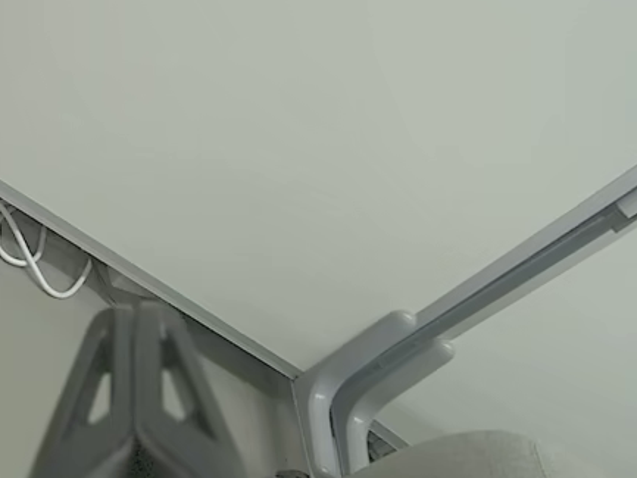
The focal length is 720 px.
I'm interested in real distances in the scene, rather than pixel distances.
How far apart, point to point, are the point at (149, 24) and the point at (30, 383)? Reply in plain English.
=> The actual distance between the point at (149, 24) and the point at (30, 383) is close to 37.9 cm.
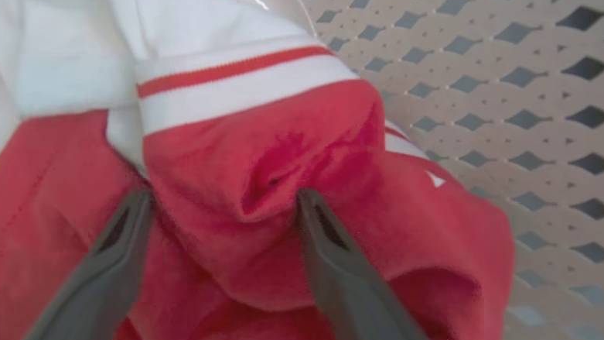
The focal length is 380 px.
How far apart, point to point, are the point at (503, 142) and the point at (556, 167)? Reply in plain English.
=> The actual distance between the point at (503, 142) and the point at (556, 167) is close to 1.4 cm.
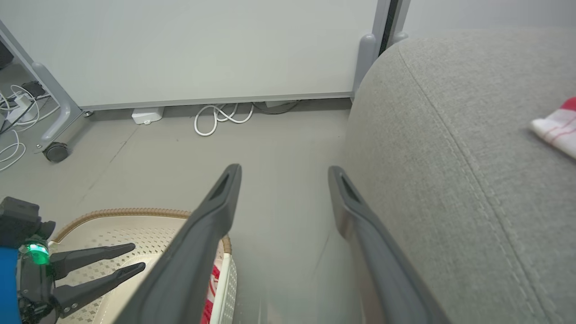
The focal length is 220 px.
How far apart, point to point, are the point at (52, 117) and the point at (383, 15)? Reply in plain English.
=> The actual distance between the point at (52, 117) and the point at (383, 15) is close to 124.6 cm.
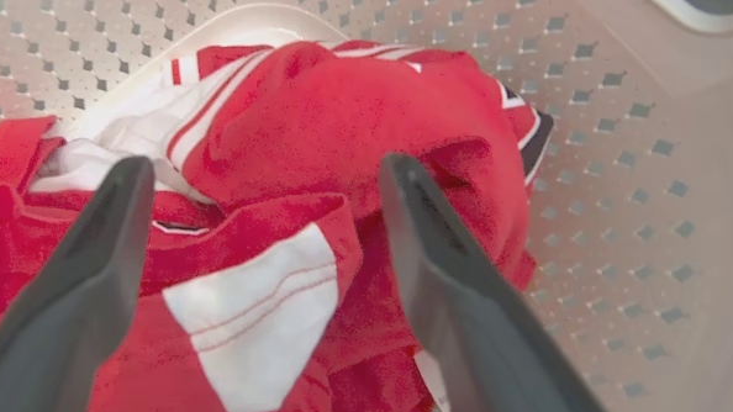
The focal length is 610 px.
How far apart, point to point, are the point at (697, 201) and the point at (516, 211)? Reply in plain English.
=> The actual distance between the point at (697, 201) and the point at (516, 211) is close to 5.9 cm.
